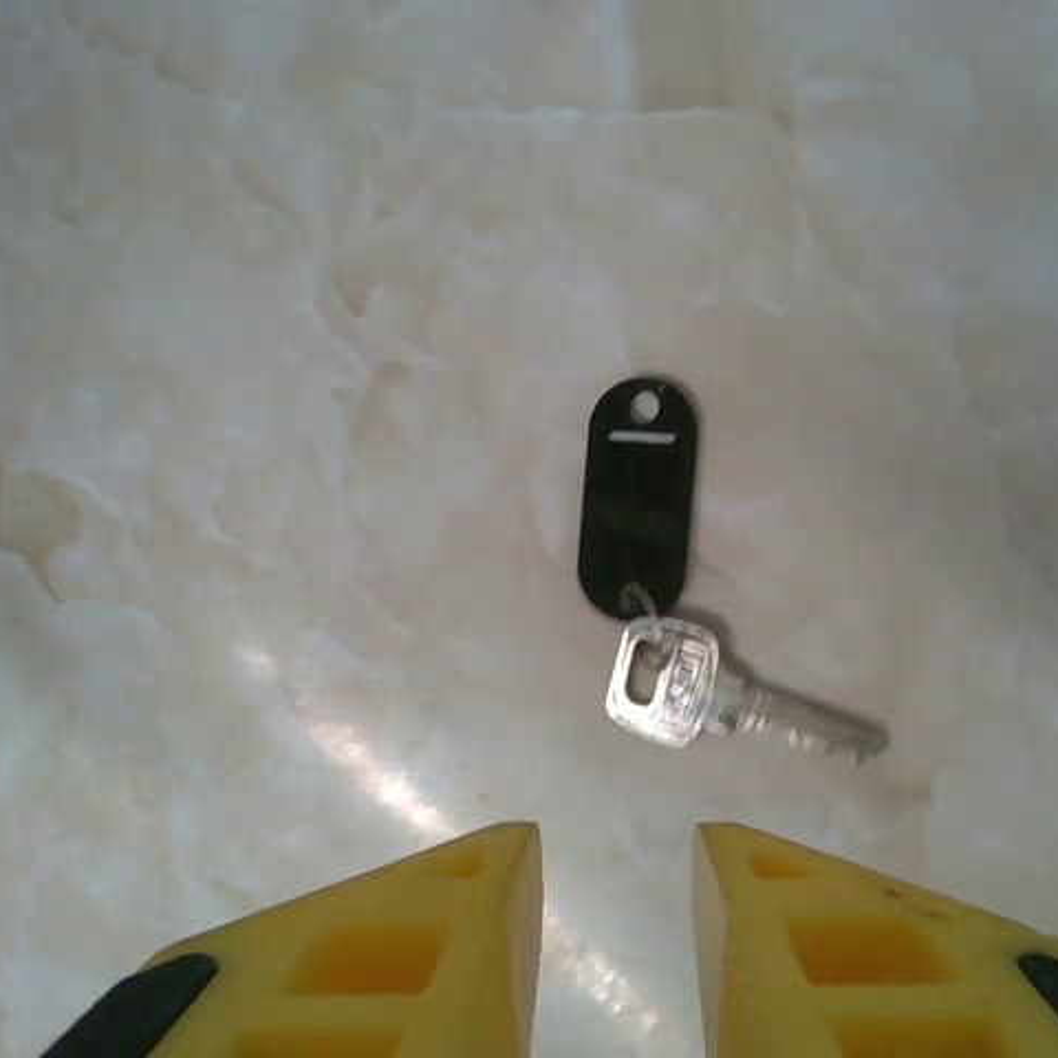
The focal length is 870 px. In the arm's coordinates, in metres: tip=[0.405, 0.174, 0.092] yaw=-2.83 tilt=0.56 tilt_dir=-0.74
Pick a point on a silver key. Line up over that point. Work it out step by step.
Silver key: pixel (741, 699)
Going straight down, the gripper lands at: (736, 732)
Offset right in the picture ≈ 0.001 m
Offset up in the picture ≈ 0.006 m
Picture right, in the arm's axes = (cos(yaw), sin(yaw)) = (cos(-2.83), sin(-2.83)) = (-0.952, -0.307)
Picture up, in the arm's axes = (-sin(yaw), cos(yaw)) = (0.307, -0.952)
Move = offset right × picture right + offset up × picture up = 0.001 × (-0.952, -0.307) + 0.006 × (0.307, -0.952) = (0.001, -0.006) m
Goal = tip + move = (0.405, 0.174) + (0.001, -0.006) = (0.406, 0.168) m
Length of the move = √(0.001² + (-0.006)²) = 0.006 m
Lined up before the move (within 0.02 m)? 0.006 < 0.02, so yes
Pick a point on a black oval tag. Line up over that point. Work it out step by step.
Black oval tag: pixel (638, 519)
Going straight down, the gripper lands at: (736, 732)
Offset right in the picture ≈ -0.019 m
Offset up in the picture ≈ 0.042 m
Picture right, in the arm's axes = (cos(yaw), sin(yaw)) = (cos(-2.83), sin(-2.83)) = (-0.952, -0.307)
Picture up, in the arm's axes = (-sin(yaw), cos(yaw)) = (0.307, -0.952)
Move = offset right × picture right + offset up × picture up = -0.019 × (-0.952, -0.307) + 0.042 × (0.307, -0.952) = (0.031, -0.034) m
Goal = tip + move = (0.405, 0.174) + (0.031, -0.034) = (0.436, 0.140) m
Length of the move = √(0.031² + (-0.034)²) = 0.046 m
Lined up before the move (within 0.02 m)? 0.046 ≥ 0.02, so no
